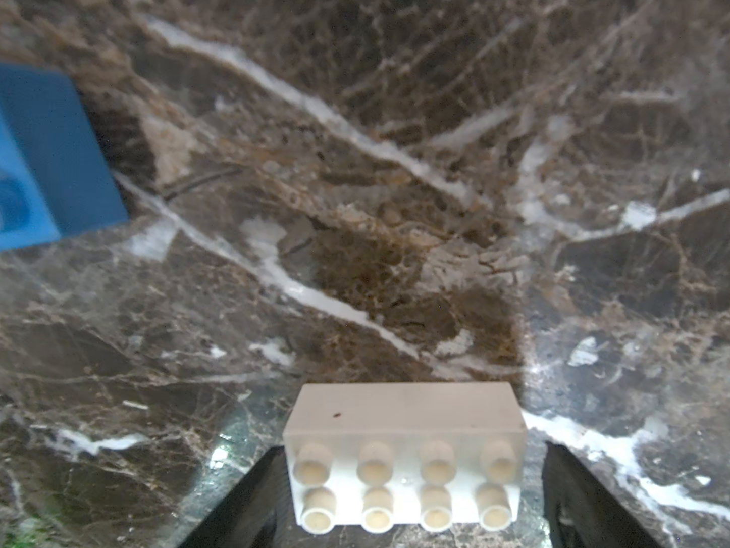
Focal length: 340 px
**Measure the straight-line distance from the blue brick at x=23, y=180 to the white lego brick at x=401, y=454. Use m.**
The 3D distance between the blue brick at x=23, y=180 and the white lego brick at x=401, y=454 comes to 0.097 m.

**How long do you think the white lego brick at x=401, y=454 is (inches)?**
Tip to tip, the white lego brick at x=401, y=454 measures about 2.4 in.

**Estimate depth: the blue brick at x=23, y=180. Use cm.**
From where the picture was taken, the blue brick at x=23, y=180 is about 6.5 cm away.

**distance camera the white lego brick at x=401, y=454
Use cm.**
From the lens, the white lego brick at x=401, y=454 is about 8.9 cm away.

